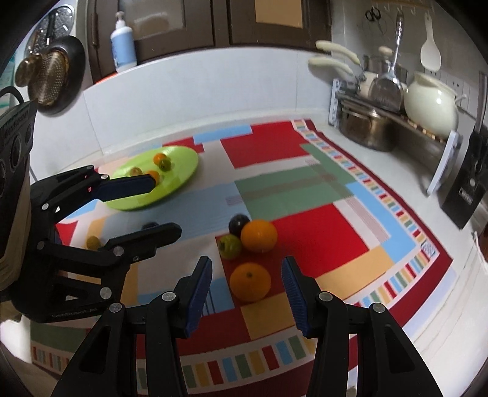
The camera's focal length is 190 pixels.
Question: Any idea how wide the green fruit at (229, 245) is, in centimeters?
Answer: 2.6 centimeters

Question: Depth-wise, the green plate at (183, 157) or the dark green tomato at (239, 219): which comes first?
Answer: The dark green tomato

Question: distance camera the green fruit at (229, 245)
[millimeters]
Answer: 203 millimeters

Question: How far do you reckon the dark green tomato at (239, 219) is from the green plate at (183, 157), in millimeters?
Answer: 233 millimeters

